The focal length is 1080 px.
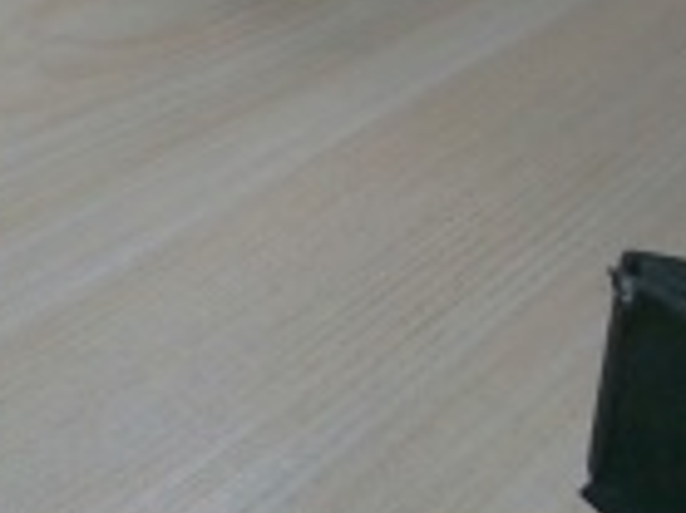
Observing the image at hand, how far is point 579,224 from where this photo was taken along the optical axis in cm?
22.2

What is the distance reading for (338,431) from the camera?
174mm

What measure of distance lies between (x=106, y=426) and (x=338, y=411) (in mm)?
37

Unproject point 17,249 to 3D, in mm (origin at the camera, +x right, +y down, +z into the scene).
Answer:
(-59, -1, 189)

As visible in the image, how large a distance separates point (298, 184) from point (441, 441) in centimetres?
6.3

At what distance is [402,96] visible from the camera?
24.5 centimetres

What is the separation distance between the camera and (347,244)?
207mm

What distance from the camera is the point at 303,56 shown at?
0.822 ft

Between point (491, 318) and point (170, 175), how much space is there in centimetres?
6.6

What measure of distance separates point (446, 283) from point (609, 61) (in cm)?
9.2

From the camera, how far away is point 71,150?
0.696 ft

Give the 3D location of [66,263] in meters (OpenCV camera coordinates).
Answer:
(-0.050, 0.001, 0.188)

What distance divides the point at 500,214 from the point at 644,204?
30 millimetres

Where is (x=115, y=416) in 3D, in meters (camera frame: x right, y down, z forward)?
(-0.036, 0.026, 0.167)

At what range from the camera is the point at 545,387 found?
18.9 centimetres

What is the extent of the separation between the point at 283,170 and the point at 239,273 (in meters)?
0.03

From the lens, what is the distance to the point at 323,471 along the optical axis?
168 millimetres

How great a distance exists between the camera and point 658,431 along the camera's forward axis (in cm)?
9.4
